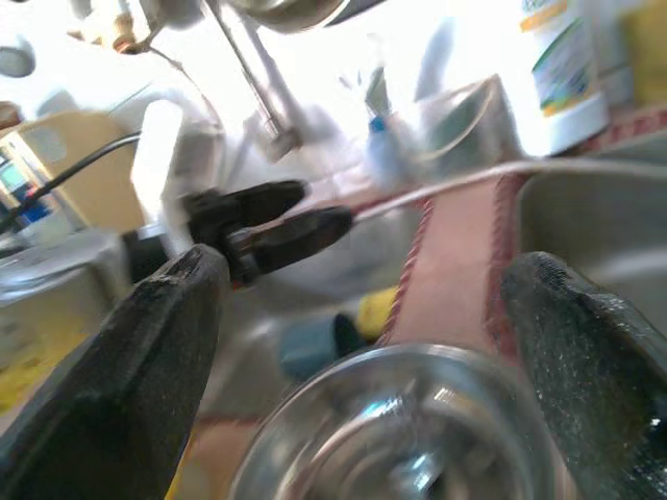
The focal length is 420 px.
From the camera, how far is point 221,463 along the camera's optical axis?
257mm

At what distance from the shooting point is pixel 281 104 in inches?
23.29

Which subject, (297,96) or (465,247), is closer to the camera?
(465,247)

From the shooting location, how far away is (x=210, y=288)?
0.087 meters

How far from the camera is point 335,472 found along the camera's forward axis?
0.673 feet

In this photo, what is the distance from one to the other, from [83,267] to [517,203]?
13.87 inches

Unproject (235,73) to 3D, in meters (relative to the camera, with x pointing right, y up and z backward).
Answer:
(-0.138, 0.242, -0.591)

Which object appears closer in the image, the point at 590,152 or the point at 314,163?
the point at 590,152

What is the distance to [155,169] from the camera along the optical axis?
8.82 inches

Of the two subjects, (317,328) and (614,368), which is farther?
(317,328)

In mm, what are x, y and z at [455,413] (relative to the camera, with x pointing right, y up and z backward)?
(56, -77, -190)

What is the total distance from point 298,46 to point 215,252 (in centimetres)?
51.5

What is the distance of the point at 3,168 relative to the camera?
607 millimetres

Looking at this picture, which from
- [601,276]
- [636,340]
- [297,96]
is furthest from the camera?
[297,96]

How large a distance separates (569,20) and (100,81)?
0.674 m

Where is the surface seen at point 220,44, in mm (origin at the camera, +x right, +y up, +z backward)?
(-155, 276, -575)

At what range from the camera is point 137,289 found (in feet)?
0.238

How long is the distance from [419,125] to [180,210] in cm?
27.5

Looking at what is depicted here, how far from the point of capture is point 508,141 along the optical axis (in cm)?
44.3

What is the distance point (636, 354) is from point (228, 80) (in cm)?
62.6

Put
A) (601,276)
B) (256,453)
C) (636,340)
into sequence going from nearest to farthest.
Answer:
(636,340) → (256,453) → (601,276)

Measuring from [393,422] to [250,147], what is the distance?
20.53 inches

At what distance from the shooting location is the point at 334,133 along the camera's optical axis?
587 millimetres
